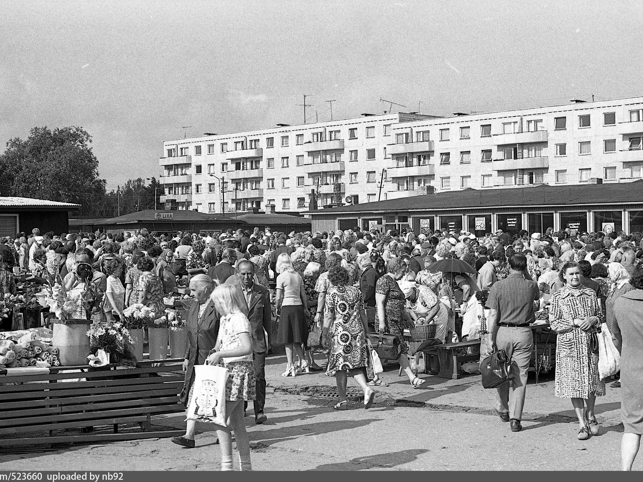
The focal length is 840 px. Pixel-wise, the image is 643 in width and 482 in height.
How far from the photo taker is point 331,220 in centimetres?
5247

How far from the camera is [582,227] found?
4200 cm

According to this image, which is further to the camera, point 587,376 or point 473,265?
point 473,265

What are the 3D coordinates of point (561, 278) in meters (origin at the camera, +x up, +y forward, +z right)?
(-0.50, 11.02, 3.17)

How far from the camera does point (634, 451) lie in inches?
239

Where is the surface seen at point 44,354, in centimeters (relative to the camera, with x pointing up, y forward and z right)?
(-109, 803, -266)

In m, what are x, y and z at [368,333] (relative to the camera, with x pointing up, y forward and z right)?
(-1.08, 9.67, 0.54)

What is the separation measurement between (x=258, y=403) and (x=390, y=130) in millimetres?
72465

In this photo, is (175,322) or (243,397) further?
(175,322)

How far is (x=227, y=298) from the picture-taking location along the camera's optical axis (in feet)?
20.7

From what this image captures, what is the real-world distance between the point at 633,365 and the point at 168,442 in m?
4.22

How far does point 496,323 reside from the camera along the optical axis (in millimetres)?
8281

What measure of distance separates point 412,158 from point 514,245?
201 feet

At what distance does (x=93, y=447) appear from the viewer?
7635mm

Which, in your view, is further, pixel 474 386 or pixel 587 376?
pixel 474 386

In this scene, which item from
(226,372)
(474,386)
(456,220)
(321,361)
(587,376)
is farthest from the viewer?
(456,220)

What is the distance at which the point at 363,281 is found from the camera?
41.4ft

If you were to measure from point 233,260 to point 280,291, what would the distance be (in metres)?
1.17

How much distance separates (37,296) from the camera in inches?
585

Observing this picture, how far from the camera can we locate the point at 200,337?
7388 mm

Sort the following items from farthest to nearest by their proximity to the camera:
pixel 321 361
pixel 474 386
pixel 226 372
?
pixel 321 361 > pixel 474 386 > pixel 226 372

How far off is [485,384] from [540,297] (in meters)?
5.63

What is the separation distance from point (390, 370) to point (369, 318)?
1.00 meters
